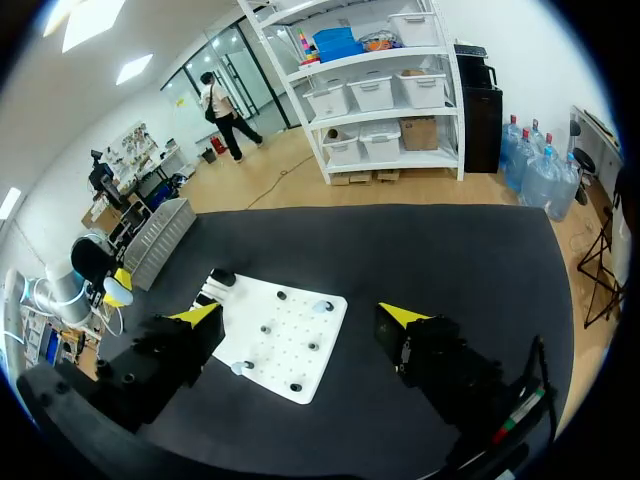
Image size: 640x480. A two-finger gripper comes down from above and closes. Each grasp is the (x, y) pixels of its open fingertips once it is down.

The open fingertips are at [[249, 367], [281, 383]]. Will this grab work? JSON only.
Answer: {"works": false, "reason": "finger_hits_object"}

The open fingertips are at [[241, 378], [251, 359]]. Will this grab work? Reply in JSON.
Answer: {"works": true}

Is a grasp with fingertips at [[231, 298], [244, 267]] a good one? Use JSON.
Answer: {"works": false, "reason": "slips"}

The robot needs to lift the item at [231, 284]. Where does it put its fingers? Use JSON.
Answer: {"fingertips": [[220, 290], [231, 270]]}

